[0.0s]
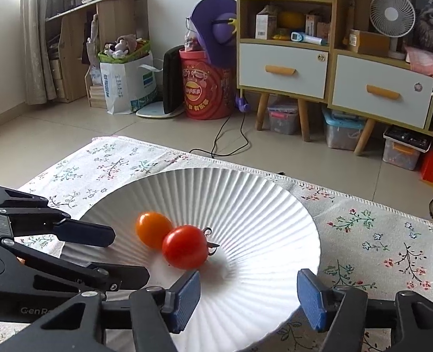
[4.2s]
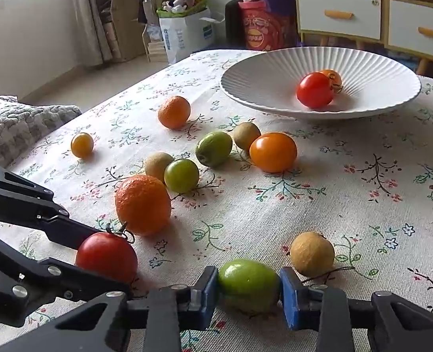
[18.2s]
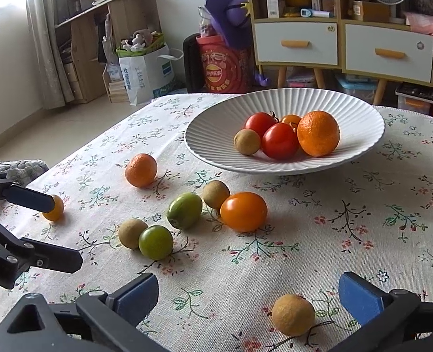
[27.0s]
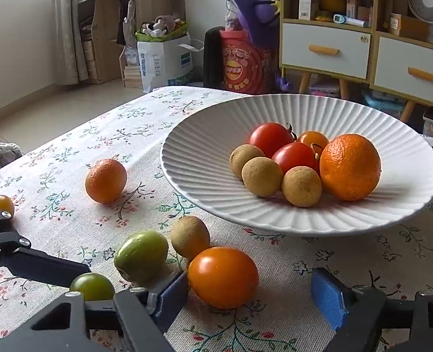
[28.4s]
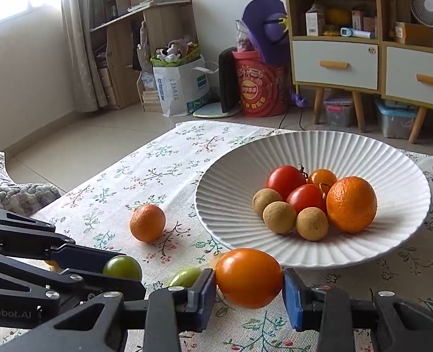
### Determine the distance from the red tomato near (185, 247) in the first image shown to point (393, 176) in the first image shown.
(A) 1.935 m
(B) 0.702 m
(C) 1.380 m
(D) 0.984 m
(D)

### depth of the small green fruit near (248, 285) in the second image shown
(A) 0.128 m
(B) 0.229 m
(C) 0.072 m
(A)

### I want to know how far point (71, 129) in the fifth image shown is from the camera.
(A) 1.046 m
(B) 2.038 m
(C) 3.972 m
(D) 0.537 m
(B)

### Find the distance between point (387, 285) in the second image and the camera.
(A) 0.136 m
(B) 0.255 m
(A)

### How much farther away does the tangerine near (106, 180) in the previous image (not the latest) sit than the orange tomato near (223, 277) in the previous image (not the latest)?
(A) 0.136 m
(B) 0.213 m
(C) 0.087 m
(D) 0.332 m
(C)

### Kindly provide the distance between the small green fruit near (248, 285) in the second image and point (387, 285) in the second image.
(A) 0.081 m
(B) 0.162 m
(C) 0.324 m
(A)

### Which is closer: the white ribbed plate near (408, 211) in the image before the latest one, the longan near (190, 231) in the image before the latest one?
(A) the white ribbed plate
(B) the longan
(A)

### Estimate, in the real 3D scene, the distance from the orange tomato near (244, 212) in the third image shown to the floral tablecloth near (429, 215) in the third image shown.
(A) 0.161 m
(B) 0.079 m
(A)

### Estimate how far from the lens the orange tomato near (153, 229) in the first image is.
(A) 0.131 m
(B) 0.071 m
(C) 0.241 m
(C)

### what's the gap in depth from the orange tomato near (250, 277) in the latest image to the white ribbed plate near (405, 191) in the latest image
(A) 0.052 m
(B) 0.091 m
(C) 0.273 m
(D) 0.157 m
(B)

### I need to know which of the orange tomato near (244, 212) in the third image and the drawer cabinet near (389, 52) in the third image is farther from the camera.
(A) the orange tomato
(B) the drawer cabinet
(B)

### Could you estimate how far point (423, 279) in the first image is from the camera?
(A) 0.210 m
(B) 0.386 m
(A)

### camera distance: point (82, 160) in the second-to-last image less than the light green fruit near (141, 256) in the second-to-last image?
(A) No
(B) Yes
(A)

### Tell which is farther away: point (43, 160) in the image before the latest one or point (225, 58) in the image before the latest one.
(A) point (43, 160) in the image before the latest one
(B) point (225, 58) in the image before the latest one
(B)

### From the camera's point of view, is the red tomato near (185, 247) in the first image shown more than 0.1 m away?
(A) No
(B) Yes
(B)

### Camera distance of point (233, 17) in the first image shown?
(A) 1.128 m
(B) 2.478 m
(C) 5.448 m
(A)

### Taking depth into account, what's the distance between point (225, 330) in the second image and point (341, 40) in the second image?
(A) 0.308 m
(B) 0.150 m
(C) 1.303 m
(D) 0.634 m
(C)

